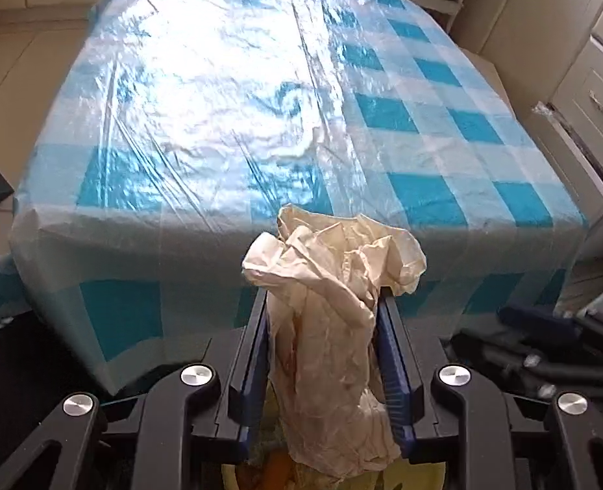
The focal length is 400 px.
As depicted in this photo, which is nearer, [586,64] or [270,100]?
[270,100]

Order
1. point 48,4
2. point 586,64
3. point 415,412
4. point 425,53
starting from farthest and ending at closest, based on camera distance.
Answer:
1. point 48,4
2. point 586,64
3. point 425,53
4. point 415,412

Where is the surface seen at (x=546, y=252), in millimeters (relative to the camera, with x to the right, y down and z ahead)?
(239, 14, 340)

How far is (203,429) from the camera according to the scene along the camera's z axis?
0.216 feet

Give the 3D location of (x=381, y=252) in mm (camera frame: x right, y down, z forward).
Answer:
(23, 2, 114)

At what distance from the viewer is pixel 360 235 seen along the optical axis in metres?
0.118

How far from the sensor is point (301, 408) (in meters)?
0.105

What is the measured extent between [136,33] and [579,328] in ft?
1.523

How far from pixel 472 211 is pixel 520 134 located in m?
0.186

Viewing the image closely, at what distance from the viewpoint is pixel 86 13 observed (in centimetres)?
105.4

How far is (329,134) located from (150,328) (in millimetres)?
207

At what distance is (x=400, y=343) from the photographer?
85 millimetres

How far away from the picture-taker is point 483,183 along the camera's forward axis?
0.328 metres

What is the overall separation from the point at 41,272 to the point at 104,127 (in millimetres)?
116

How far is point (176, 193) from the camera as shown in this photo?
24.1 centimetres

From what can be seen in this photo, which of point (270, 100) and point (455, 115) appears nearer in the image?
point (270, 100)

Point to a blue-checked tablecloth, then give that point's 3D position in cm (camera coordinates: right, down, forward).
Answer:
(297, 114), at (-0.4, -11.0, 32.5)

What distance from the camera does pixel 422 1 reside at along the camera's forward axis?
970 millimetres
